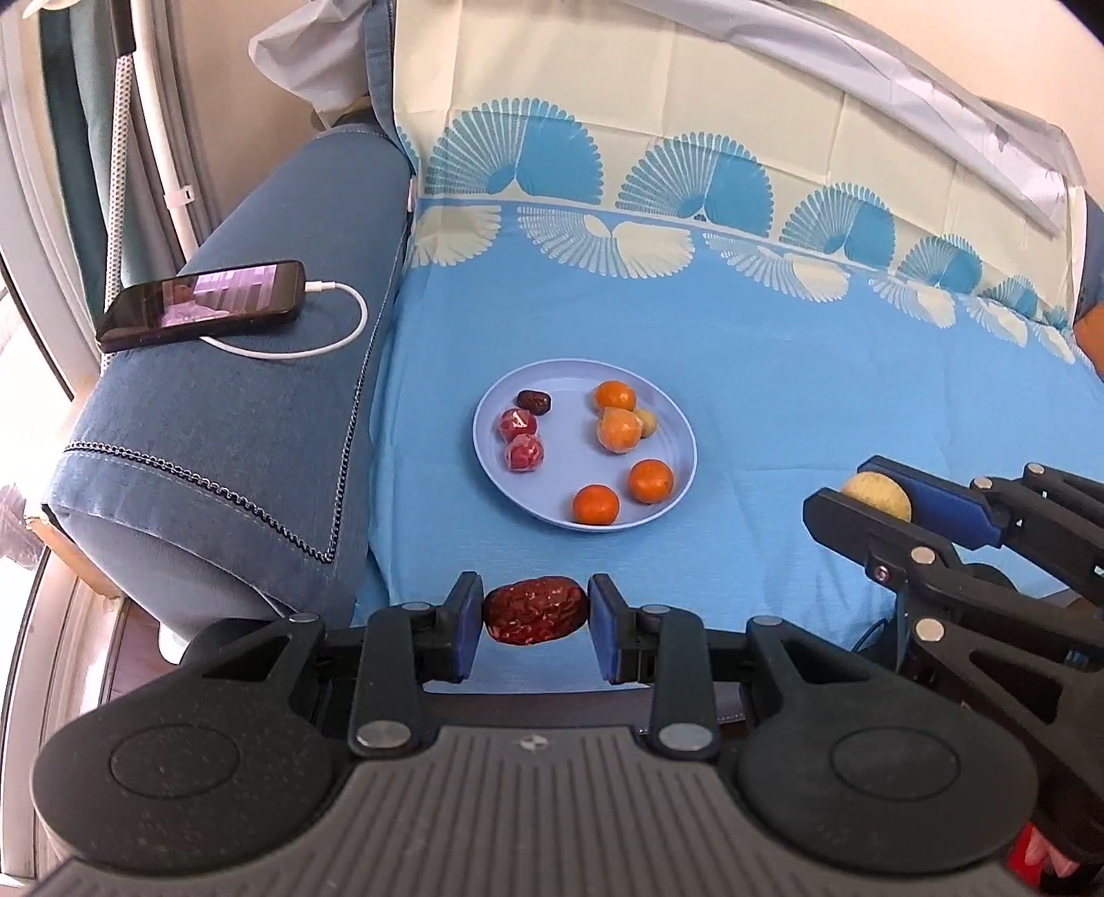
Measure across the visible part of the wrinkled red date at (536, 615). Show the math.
Real span ≈ 1.8 cm
Edge pixels: (529, 579), (542, 642)
Span in pixels = √((542 − 529)² + (642 − 579)²) = 64 px
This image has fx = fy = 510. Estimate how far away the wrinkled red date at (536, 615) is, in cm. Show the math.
Distance = focal length × real span / span in pixels = 510 × 1.8 / 64 = 14.3 cm
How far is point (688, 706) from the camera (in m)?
0.067
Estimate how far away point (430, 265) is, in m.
0.653
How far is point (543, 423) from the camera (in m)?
0.478
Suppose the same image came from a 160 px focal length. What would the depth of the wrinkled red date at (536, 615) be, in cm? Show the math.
Distance = focal length × real span / span in pixels = 160 × 1.8 / 64 = 4.5 cm
